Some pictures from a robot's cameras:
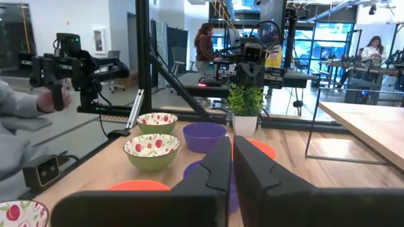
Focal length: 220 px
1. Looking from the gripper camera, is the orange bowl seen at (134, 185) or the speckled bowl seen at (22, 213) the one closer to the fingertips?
The orange bowl.
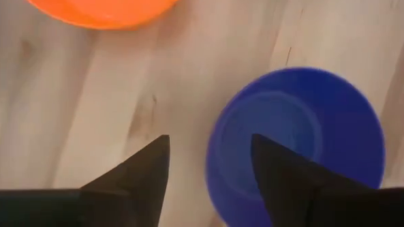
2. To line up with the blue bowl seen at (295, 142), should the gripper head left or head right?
Right.
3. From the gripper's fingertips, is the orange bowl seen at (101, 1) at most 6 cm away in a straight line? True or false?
False.
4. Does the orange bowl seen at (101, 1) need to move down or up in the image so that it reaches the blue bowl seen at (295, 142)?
Down.
